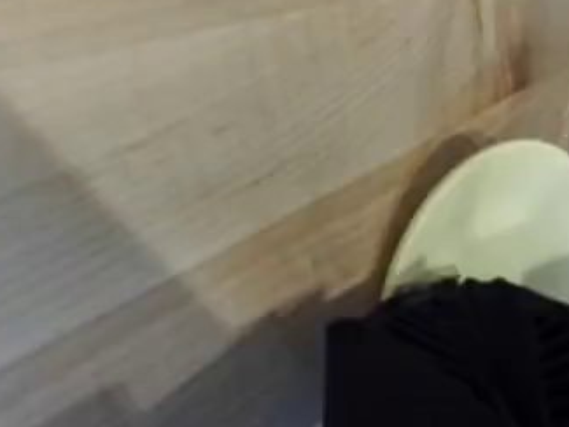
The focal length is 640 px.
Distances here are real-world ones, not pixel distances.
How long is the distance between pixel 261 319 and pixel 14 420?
0.061 meters

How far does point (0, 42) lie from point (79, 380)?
60 millimetres

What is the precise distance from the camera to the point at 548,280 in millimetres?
209

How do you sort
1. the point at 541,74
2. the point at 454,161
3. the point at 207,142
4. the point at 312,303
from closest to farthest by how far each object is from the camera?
the point at 207,142
the point at 312,303
the point at 454,161
the point at 541,74

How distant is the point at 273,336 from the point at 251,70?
0.065 m

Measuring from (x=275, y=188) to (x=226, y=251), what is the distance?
0.020m

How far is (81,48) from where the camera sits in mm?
109

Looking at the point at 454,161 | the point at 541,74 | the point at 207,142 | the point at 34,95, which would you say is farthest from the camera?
the point at 541,74

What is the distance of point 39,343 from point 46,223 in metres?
0.021

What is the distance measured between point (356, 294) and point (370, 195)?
29 mm

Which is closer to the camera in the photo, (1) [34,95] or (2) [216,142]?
(1) [34,95]

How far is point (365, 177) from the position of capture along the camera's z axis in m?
0.177

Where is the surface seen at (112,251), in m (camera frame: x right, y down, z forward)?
(-0.032, 0.007, 0.120)

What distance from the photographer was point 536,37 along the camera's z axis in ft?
0.819

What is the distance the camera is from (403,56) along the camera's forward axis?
182mm

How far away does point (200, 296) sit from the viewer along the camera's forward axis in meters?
0.138

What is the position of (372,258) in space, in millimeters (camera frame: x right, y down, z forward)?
(25, 13, 179)

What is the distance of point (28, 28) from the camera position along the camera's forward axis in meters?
0.102

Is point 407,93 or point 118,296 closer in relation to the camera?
point 118,296

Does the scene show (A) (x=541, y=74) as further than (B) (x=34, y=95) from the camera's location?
Yes

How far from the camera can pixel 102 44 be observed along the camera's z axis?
11.2cm

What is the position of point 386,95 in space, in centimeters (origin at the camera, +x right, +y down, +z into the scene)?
(2.8, -3.3, 17.8)

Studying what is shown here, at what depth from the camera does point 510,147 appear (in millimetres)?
200
